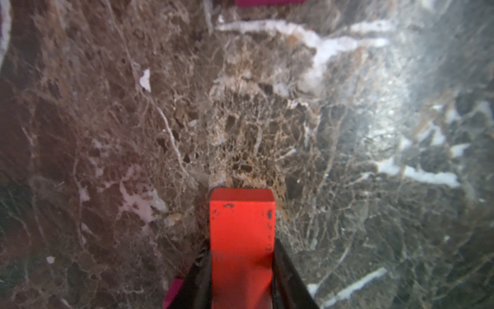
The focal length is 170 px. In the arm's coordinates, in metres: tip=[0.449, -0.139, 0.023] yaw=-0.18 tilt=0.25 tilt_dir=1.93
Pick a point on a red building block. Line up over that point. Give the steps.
Red building block: pixel (241, 235)
Where the gripper would land: (242, 247)
Error right in the image ≈ 0.001 m
Error up in the image ≈ 0.017 m
Image right, in the arm's axes = (cos(yaw), sin(yaw)) = (cos(-0.18), sin(-0.18)) = (0.984, -0.179)
Image up, in the arm's axes = (-sin(yaw), cos(yaw)) = (0.179, 0.984)
Move = error right × image right + error up × image up = 0.001 × (0.984, -0.179) + 0.017 × (0.179, 0.984) = (0.004, 0.017) m
Target = tip + move = (0.449, -0.139) + (0.004, 0.017) = (0.453, -0.122) m
Length of the move = √(0.004² + 0.017²) = 0.017 m
Already lined up (within 0.02 m)? 0.017 < 0.02, so yes
